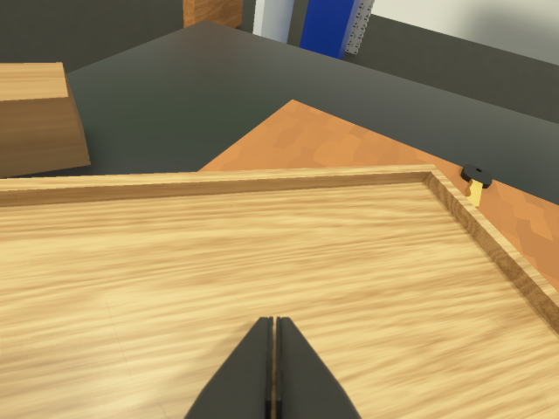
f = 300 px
sensor-to-spot at pixel (22, 246) distance: 11 centimetres.
camera range to the spot at pixel (361, 25): 227 centimetres.
the cube at pixel (38, 120) to the key at pixel (475, 182) straight line: 25 centimetres.
the spot at pixel (510, 164) / the tray at pixel (251, 246) distance: 23 centimetres.
the spot at pixel (424, 350) camera range: 11 centimetres.
